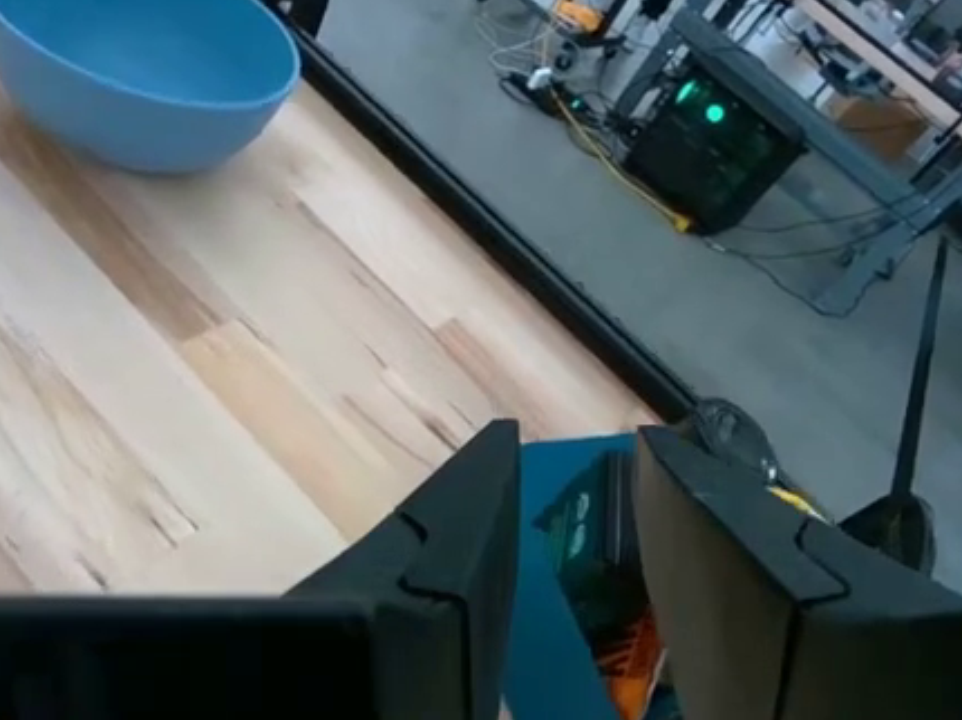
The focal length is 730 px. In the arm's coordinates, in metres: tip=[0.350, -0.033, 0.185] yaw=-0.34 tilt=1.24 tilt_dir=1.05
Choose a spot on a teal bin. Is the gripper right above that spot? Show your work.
Teal bin: pixel (567, 528)
Where the gripper would land: below the image
Gap right in the image ≈ 0.090 m
Gap up in the image ≈ 0.102 m
Image right, in the arm's axes = (cos(yaw), sin(yaw)) = (cos(-0.34), sin(-0.34)) = (0.943, -0.333)
Image up, in the arm's axes = (-sin(yaw), cos(yaw)) = (0.333, 0.943)
Move = gap right × image right + gap up × image up = 0.090 × (0.943, -0.333) + 0.102 × (0.333, 0.943) = (0.119, 0.066) m
Target = tip + move = (0.350, -0.033) + (0.119, 0.066) = (0.469, 0.033) m
Length of the move = √(0.119² + 0.066²) = 0.136 m
Lined up (within 0.02 m)? 0.136 ≥ 0.02, so no
